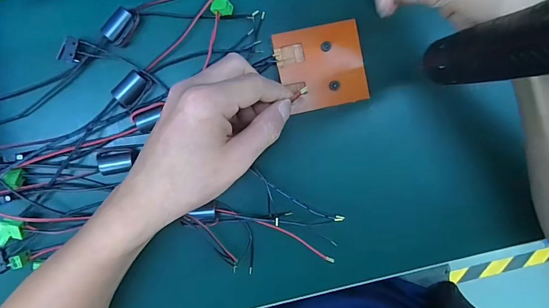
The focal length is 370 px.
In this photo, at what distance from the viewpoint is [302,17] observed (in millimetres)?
330

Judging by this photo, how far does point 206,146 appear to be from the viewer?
24.6 cm

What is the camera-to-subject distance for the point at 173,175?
246mm

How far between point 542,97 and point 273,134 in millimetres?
195

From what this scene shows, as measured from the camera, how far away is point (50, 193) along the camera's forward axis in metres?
0.322

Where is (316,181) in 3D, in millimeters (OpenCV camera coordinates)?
(40, 26, 353)

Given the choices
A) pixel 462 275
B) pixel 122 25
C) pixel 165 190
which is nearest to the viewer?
pixel 165 190

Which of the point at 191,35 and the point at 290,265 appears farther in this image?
the point at 290,265

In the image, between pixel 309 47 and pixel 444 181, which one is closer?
pixel 309 47

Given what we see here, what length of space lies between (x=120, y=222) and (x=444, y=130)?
0.998ft

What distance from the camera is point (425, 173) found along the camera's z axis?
1.211 feet

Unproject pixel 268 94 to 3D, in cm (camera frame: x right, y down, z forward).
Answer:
(-0.5, -4.5, 27.9)

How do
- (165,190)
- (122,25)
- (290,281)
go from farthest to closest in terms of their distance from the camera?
(290,281) > (122,25) > (165,190)

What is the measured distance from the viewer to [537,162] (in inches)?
12.06

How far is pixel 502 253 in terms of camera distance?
1079 millimetres

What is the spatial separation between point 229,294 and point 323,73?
0.730ft

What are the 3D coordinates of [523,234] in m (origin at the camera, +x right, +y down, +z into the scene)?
(0.235, 0.076, 0.352)

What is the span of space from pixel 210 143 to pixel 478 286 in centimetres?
111.8

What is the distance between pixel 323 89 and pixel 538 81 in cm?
15.9

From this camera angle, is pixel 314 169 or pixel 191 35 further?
pixel 314 169

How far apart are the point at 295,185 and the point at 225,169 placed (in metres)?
0.106

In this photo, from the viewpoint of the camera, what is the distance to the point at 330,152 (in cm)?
35.3

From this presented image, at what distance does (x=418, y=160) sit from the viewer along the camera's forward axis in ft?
1.209
